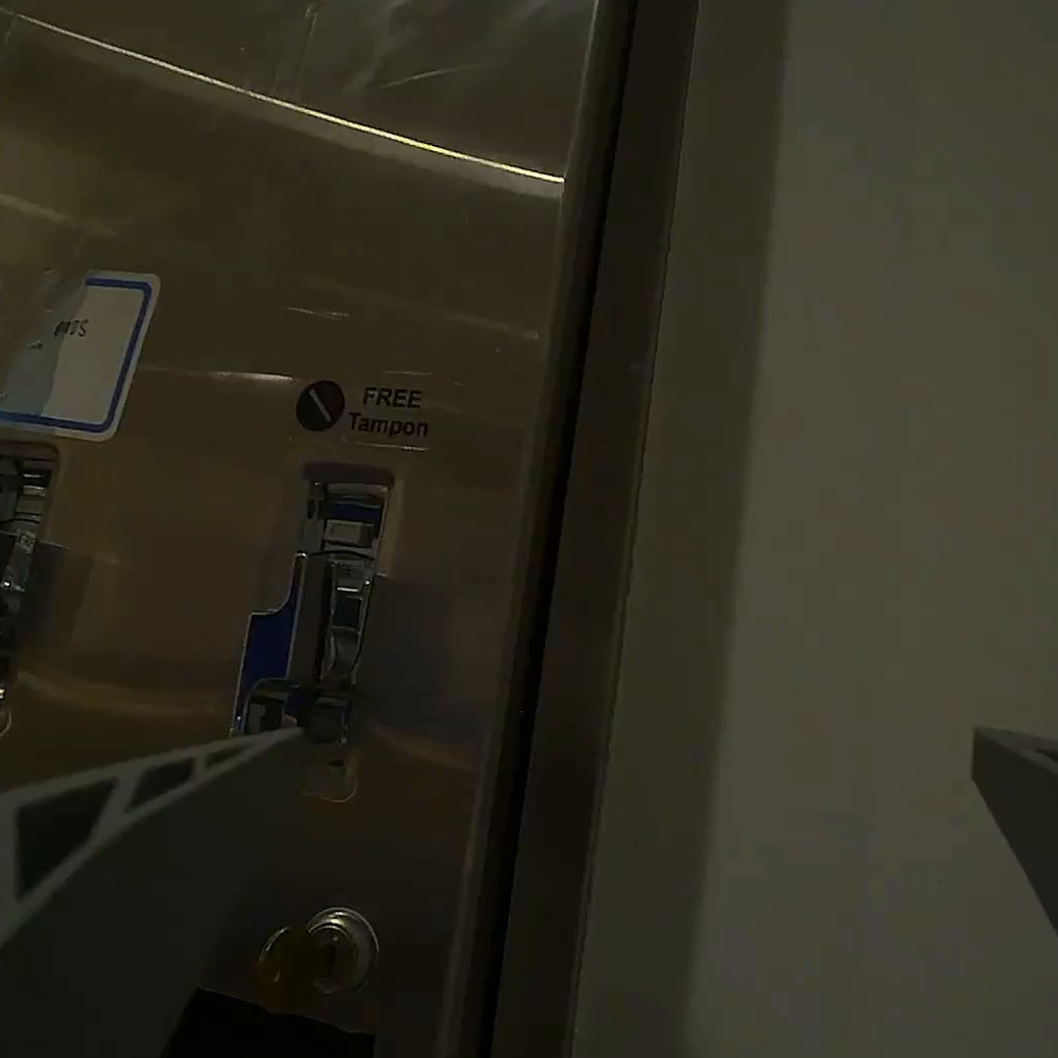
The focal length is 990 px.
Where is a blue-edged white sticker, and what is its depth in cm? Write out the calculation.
Position in the image: (62, 384)
Edge pixels: (46, 434), (98, 271)
Size in the image = √((98 - 46)² + (434 - 271)²) = 171 px
Actual size ≈ 5.8 cm
Distance from the camera = focal length × actual size / size in the image = 990 × 5.8 / 171 = 33.6 cm
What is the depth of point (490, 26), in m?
0.32
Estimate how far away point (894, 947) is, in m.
0.28
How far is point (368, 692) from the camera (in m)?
0.27
